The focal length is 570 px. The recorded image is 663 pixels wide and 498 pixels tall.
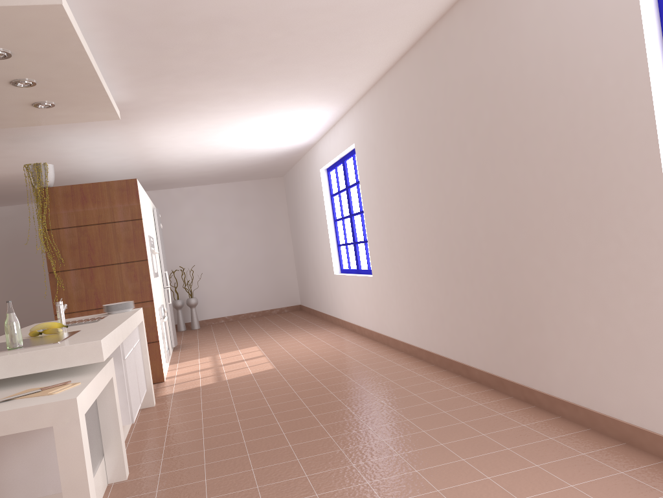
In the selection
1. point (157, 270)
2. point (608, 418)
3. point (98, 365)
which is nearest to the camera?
point (608, 418)

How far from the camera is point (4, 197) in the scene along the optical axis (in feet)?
28.5

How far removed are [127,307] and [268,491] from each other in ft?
7.64

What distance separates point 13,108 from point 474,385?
3781 mm

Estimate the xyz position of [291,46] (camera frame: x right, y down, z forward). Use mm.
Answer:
(-277, -1407, 3992)

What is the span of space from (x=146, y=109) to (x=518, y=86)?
10.9 feet

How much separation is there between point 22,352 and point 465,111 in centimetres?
285

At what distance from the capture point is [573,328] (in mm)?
2925

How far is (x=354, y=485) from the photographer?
2593mm

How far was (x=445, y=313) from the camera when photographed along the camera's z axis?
4434mm

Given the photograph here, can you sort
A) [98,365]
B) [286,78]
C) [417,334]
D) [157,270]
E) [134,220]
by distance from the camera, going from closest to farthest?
[98,365] < [286,78] < [417,334] < [134,220] < [157,270]

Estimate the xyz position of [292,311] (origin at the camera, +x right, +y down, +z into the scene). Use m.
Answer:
(-0.72, 1.16, 10.62)

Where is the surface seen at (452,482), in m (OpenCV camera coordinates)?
(0.52, 1.01, 2.49)

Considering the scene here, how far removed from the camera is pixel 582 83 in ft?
8.60

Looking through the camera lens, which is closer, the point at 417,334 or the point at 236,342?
the point at 417,334

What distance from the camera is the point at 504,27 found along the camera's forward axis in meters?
3.16

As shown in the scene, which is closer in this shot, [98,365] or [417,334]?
[98,365]

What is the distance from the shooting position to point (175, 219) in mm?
10227

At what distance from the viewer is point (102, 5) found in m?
3.02

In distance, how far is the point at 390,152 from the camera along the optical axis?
16.7 ft

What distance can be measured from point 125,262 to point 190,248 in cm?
476

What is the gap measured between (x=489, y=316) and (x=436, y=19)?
2009 mm
